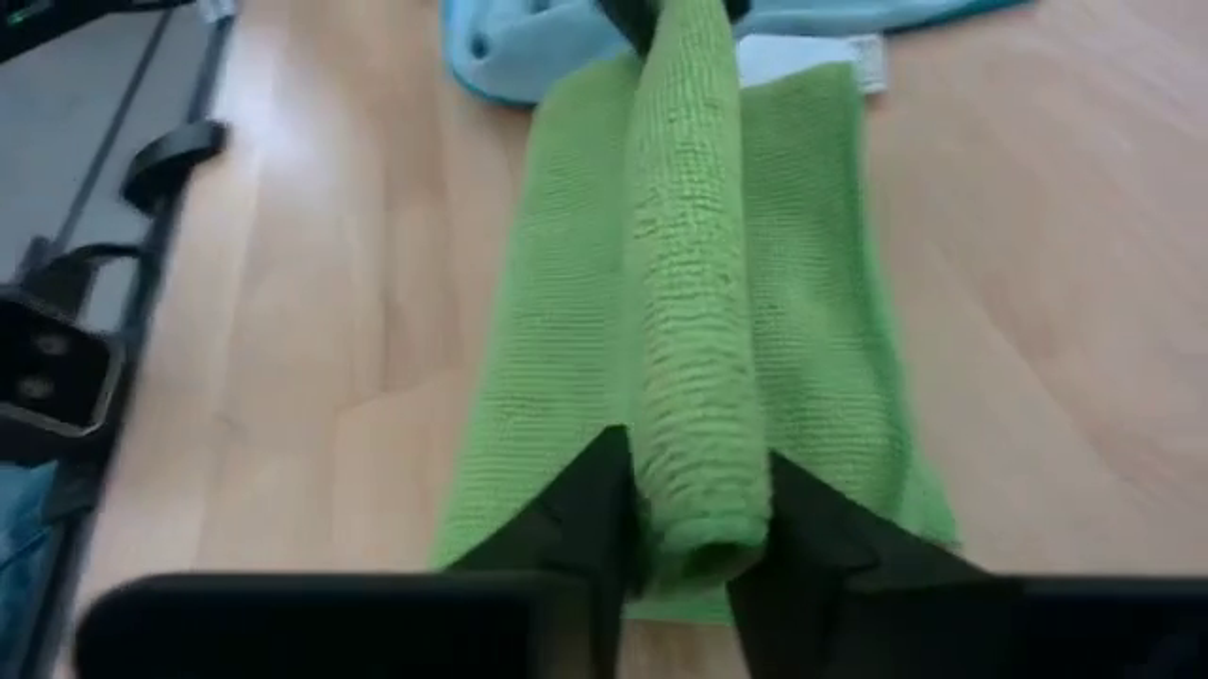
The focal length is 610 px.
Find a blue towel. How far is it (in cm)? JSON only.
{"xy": [518, 40], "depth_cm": 23.5}
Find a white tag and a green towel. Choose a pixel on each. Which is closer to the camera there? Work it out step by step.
White tag: pixel (774, 55), depth ~ 22.0 cm
Green towel: pixel (689, 329), depth ~ 8.8 cm
Depths: 8.8 < 22.0
Answer: green towel
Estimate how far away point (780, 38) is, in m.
0.224
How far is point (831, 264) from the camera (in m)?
0.150
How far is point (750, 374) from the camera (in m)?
0.086
